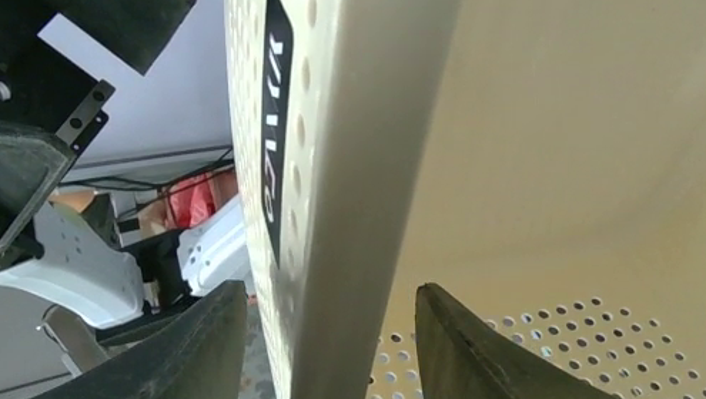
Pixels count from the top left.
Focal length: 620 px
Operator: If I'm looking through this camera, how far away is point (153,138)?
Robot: Point (153,138) sits 79.6 cm from the camera.
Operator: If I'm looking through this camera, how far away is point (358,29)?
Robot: Point (358,29) sits 6.7 cm from the camera.
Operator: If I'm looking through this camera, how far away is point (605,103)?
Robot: Point (605,103) sits 26.4 cm from the camera.
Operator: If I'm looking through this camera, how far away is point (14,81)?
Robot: Point (14,81) sits 29.4 cm from the camera.
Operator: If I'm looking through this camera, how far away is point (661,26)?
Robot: Point (661,26) sits 24.9 cm from the camera.
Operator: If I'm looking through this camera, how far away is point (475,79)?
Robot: Point (475,79) sits 23.9 cm from the camera.
